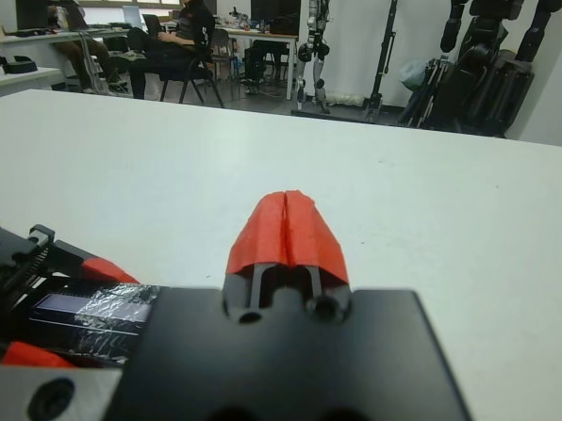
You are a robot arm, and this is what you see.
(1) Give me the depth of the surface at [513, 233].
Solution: The surface at [513, 233] sits about 28.4 centimeters away.
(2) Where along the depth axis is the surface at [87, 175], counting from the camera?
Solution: It's roughly 35.8 centimeters from the lens.
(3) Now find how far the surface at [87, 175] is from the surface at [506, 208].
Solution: Approximately 50.9 centimeters.
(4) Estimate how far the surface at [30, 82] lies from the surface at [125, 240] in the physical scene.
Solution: I get 182.3 centimeters.
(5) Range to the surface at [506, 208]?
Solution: Roughly 32.3 centimeters from the viewpoint.
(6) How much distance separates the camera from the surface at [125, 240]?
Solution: The depth is 25.7 centimeters.
